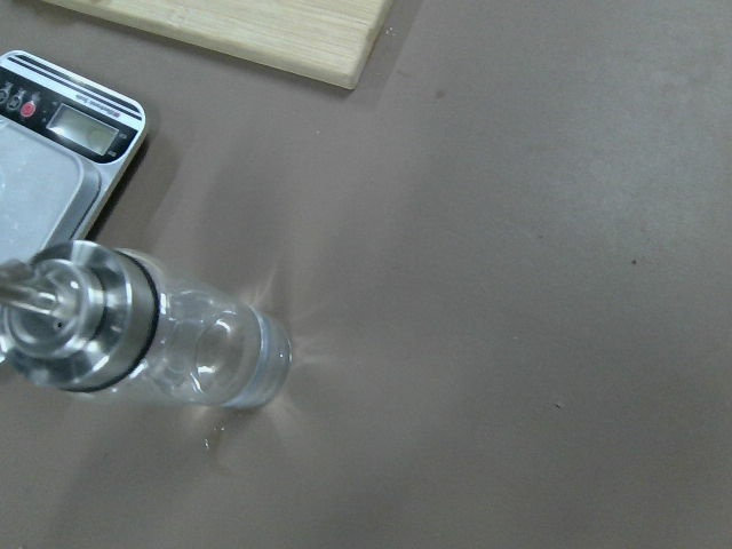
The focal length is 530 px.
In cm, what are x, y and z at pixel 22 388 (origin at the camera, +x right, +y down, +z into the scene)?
(-23.4, 7.8, 35.8)

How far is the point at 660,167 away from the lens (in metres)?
0.32

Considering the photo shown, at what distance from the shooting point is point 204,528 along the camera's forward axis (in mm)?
317

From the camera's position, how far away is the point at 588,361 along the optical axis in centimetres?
30.2

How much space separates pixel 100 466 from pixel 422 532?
20.7 cm

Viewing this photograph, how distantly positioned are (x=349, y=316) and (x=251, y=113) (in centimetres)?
16.3

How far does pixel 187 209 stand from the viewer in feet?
1.20

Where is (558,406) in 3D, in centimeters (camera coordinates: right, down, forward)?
(10.8, 7.6, 29.9)

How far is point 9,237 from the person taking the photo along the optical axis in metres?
0.34

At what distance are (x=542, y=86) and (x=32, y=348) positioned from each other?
316 millimetres

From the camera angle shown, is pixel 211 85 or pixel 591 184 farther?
pixel 211 85

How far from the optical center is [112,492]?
0.33m

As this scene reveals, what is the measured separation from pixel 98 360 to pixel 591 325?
0.26m

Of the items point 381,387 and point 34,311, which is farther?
point 381,387

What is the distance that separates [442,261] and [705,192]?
15.9 centimetres

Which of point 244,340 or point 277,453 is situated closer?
point 244,340

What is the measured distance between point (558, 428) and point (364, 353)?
119mm

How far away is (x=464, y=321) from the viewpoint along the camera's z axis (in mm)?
318

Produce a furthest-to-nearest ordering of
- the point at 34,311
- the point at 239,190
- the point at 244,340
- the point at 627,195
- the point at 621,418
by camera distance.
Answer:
the point at 239,190
the point at 627,195
the point at 621,418
the point at 244,340
the point at 34,311

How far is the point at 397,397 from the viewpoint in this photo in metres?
0.32

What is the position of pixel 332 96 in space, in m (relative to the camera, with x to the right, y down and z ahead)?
(-0.024, -0.122, 0.367)

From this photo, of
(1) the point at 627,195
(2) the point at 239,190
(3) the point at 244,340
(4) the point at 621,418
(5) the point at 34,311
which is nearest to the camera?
(5) the point at 34,311

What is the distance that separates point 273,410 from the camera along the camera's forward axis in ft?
1.07
